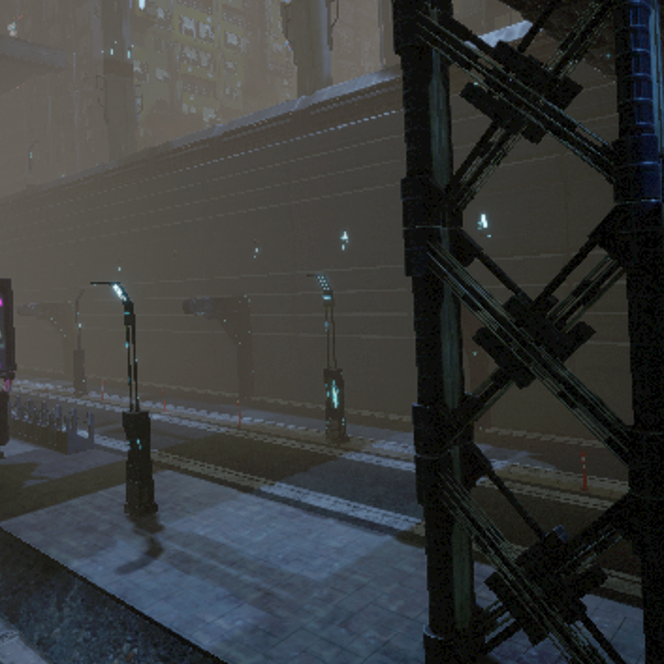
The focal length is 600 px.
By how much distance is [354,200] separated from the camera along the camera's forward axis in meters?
24.6

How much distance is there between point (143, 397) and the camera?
30323 mm

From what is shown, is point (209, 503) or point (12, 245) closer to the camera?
point (209, 503)

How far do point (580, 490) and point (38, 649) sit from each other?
12204 mm

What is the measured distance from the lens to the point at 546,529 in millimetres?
13293

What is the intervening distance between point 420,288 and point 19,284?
46437 millimetres

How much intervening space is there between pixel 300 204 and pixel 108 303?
57.1 feet

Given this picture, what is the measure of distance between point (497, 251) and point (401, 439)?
7297mm

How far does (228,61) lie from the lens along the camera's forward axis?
209 ft

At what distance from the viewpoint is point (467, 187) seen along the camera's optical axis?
27.2 feet

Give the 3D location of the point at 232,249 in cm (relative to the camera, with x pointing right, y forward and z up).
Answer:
(-512, 2996, 428)

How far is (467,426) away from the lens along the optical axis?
8660 millimetres

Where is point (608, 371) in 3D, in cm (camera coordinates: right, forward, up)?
(851, 1951, -113)

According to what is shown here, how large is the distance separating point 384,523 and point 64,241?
35.4 m

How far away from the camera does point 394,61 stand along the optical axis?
34.0 metres

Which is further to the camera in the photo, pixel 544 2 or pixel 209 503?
pixel 209 503

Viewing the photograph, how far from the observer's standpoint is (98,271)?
38.4 metres

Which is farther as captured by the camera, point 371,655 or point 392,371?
point 392,371

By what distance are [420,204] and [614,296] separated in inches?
527

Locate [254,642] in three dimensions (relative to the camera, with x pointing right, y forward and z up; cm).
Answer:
(-120, 946, -465)

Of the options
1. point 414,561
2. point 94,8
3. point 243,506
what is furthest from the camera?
point 94,8

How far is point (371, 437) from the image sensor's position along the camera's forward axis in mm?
21146

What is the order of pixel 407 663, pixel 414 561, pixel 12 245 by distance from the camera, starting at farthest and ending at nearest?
pixel 12 245
pixel 414 561
pixel 407 663
